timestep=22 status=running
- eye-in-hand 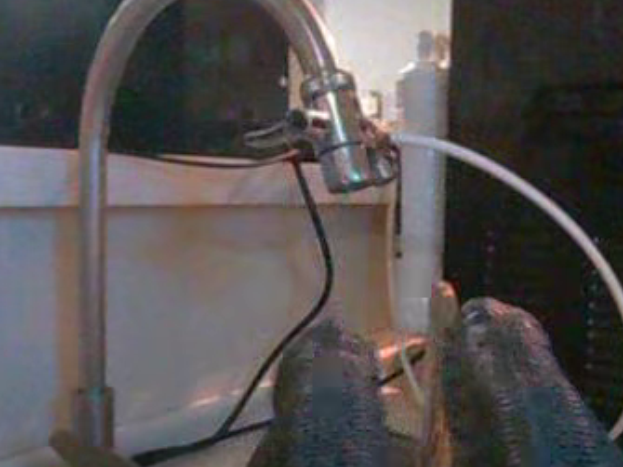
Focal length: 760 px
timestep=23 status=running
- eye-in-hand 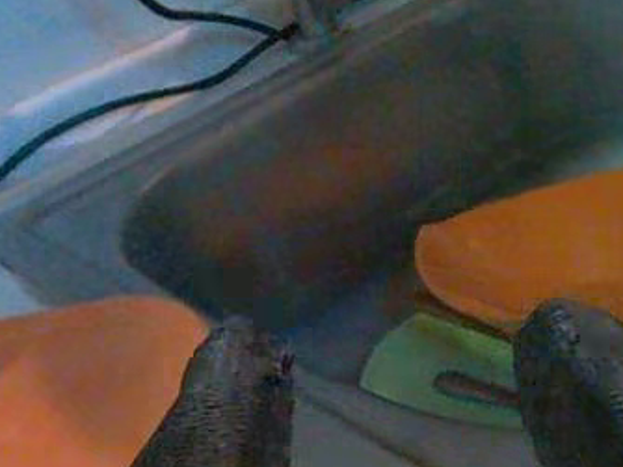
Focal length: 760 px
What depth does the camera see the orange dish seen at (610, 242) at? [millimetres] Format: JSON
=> {"answer_mm": 466}
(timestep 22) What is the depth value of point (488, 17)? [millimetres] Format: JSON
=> {"answer_mm": 605}
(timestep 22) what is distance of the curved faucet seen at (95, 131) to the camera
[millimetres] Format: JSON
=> {"answer_mm": 455}
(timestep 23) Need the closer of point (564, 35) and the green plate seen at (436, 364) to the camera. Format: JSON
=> {"answer": "green plate seen at (436, 364)"}
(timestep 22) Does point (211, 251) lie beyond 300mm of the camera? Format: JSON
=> {"answer": true}
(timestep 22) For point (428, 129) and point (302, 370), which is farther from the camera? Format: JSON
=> {"answer": "point (428, 129)"}
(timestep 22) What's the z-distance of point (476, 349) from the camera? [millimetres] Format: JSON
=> {"answer_mm": 89}
